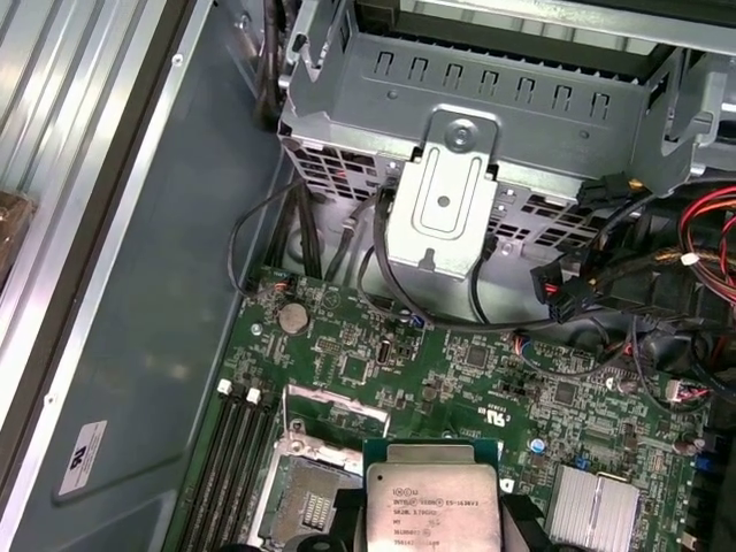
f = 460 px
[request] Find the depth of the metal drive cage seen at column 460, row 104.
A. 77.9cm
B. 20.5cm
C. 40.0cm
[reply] B
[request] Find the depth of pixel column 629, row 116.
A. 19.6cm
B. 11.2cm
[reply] A
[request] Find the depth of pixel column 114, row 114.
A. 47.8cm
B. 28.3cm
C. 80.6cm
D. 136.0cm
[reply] B
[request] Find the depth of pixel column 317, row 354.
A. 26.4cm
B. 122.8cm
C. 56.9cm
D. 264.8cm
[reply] A
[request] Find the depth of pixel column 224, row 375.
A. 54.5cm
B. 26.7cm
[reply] B
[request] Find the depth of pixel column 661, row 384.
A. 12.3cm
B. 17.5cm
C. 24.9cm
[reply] C
